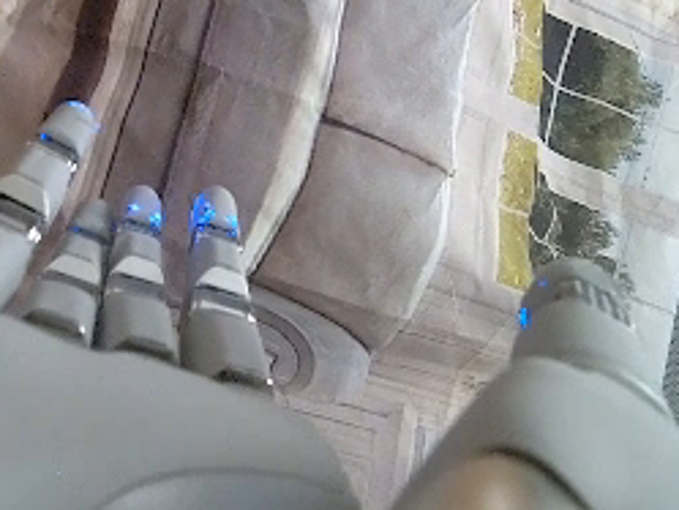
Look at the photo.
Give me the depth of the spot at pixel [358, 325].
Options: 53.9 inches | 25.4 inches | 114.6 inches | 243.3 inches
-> 25.4 inches
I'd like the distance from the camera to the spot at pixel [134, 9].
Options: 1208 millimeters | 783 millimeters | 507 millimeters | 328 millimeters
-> 507 millimeters
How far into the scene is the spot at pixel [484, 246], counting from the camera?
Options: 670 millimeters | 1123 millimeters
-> 670 millimeters
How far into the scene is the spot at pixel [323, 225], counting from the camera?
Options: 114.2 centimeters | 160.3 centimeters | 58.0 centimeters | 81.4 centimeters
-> 58.0 centimeters
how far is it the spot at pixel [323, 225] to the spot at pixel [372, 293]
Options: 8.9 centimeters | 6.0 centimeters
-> 8.9 centimeters
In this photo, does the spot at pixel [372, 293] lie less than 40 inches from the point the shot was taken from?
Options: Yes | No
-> Yes
